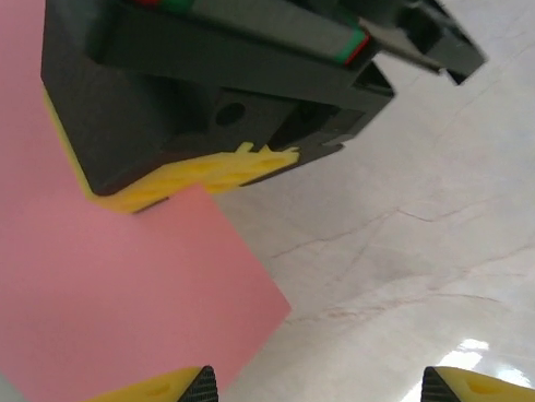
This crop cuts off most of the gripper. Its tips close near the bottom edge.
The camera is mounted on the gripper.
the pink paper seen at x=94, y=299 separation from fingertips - 3.9 inches.
